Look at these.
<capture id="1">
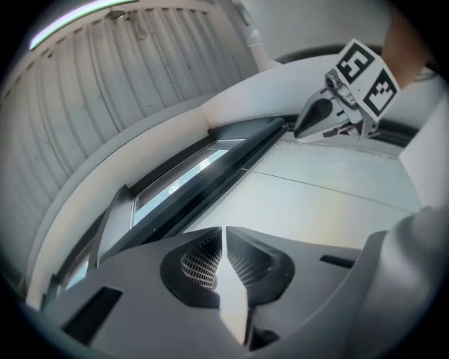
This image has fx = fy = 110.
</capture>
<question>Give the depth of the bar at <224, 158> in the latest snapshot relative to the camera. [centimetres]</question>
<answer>approximately 28.4 cm</answer>
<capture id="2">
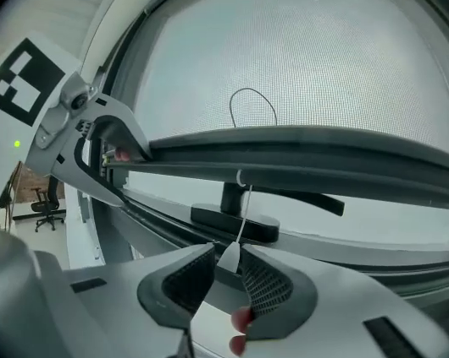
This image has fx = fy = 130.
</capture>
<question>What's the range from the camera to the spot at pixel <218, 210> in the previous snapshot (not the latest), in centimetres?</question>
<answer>approximately 28.6 cm</answer>
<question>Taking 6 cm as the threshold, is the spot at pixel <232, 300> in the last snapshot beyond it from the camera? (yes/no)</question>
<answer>yes</answer>
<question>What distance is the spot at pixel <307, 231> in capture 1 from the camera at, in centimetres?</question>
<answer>approximately 15.5 cm</answer>
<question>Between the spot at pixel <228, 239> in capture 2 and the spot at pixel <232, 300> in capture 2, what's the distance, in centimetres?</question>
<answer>approximately 7.4 cm</answer>
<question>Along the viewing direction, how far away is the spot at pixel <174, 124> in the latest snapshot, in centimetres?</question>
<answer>approximately 24.7 cm</answer>
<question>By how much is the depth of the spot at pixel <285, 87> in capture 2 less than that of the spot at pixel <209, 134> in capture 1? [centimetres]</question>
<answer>86.1 cm</answer>
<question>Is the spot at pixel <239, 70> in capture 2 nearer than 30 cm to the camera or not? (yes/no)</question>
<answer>yes</answer>
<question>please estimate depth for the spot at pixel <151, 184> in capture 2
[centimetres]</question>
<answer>approximately 29.1 cm</answer>
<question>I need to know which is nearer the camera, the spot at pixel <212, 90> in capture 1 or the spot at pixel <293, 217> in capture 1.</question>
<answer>the spot at pixel <293, 217> in capture 1</answer>
